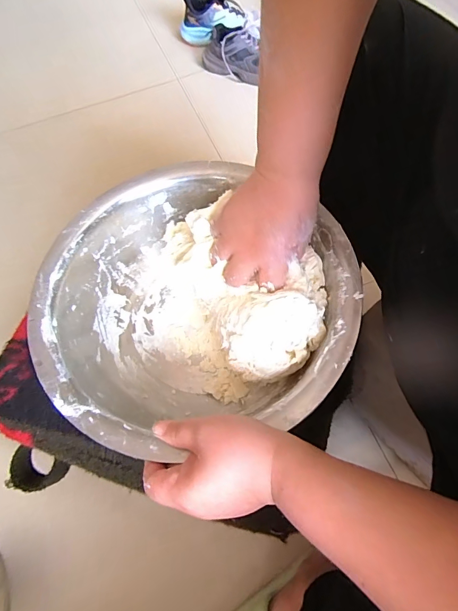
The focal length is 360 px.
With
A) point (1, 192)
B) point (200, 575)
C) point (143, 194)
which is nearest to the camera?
point (143, 194)

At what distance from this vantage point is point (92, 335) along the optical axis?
39.9cm

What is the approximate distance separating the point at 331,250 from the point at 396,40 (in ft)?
0.753

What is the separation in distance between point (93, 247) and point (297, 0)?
0.287 metres

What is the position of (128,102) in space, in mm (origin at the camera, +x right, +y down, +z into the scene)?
(-288, -585, 1042)

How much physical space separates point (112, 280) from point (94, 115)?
31.97 inches

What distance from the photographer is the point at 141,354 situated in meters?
0.422

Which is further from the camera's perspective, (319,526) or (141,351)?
(141,351)

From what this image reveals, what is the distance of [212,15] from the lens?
104.6cm

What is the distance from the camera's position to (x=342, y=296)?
1.071ft

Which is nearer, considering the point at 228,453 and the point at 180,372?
the point at 228,453

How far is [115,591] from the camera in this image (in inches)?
21.96

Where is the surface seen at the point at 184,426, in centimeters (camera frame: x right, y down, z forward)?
(-3.4, 9.1, 27.1)

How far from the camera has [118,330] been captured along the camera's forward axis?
0.429m

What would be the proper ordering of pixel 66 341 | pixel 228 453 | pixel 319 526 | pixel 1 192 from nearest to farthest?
1. pixel 319 526
2. pixel 228 453
3. pixel 66 341
4. pixel 1 192

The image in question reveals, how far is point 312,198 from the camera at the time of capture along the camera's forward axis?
0.306 m

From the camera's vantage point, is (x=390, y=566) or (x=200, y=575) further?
(x=200, y=575)

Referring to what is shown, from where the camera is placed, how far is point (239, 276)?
0.322 meters

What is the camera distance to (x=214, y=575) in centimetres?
56.3

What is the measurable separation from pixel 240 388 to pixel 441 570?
0.786 feet

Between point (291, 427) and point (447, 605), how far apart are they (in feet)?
0.436

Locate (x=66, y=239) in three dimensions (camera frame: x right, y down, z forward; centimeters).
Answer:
(-16.9, -6.8, 37.6)

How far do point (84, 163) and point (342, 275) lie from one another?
957mm
